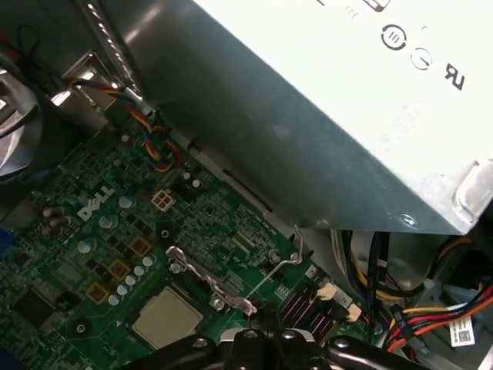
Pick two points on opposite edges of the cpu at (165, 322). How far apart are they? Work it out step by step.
Physical size ≈ 3.4 cm
Endpoints: (147, 342), (186, 300)
Apparent size = √((186 − 147)² + (342 − 300)²) = 57 px
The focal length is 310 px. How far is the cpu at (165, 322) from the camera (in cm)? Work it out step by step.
Distance = focal length × physical size ÷ apparent size = 310 × 3.4 ÷ 57 = 18.5 cm
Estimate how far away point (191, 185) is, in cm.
20.4
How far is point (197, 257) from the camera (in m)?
0.199
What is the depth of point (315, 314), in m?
0.198
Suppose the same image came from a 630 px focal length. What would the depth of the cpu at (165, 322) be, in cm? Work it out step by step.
Distance = focal length × physical size ÷ apparent size = 630 × 3.4 ÷ 57 = 37.6 cm
